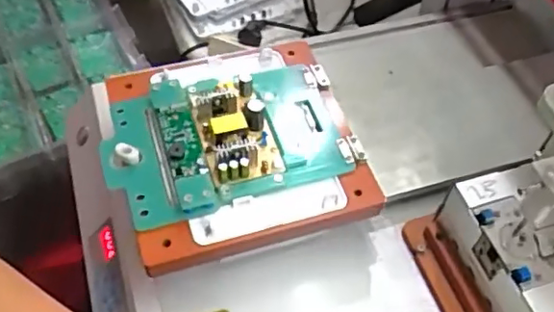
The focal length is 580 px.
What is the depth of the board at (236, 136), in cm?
48.8
